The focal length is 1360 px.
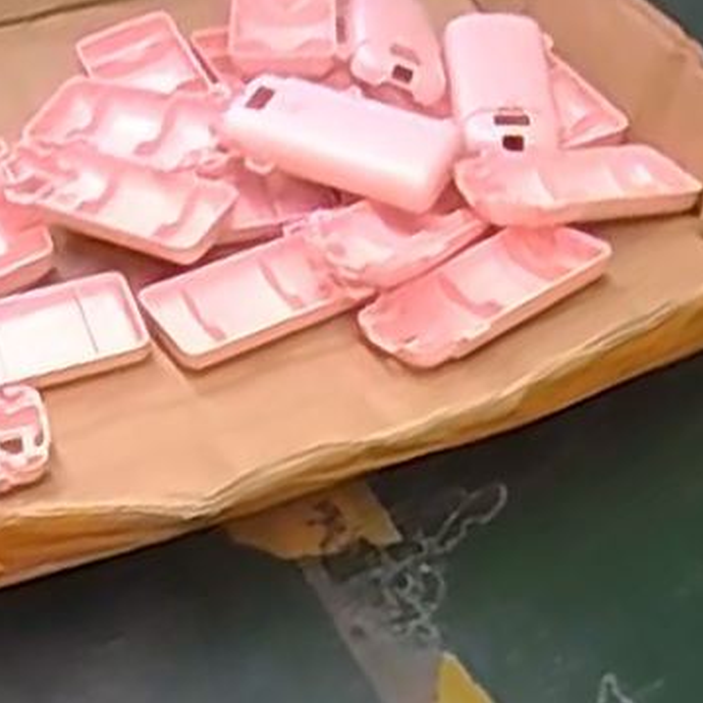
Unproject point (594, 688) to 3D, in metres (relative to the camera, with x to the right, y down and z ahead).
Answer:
(0.074, 0.102, 0.405)

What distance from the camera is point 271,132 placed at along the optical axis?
0.540m

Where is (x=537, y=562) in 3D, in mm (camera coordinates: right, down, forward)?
(61, 69, 441)

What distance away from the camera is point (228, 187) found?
0.540 meters

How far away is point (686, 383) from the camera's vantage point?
0.503 meters

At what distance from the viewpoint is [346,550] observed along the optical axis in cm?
44.4

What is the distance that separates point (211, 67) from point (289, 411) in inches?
8.35

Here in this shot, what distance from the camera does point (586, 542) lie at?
0.447 m

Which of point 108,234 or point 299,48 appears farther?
point 299,48

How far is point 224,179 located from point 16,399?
0.135 meters

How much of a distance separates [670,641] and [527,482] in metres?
0.077

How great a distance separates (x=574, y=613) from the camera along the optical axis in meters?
0.425

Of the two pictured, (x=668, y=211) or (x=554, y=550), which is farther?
(x=668, y=211)

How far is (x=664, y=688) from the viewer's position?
0.405m

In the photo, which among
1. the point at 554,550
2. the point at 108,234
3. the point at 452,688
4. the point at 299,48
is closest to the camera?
the point at 452,688

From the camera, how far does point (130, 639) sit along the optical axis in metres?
0.421

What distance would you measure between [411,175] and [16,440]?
7.19 inches

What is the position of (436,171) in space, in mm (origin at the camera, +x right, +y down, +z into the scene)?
(33, -69, 537)

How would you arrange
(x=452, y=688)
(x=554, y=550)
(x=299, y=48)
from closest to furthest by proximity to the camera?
(x=452, y=688) < (x=554, y=550) < (x=299, y=48)

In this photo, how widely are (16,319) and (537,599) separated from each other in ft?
0.726

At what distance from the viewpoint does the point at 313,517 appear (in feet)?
1.488

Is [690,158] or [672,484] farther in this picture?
[690,158]

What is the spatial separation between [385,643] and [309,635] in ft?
0.079
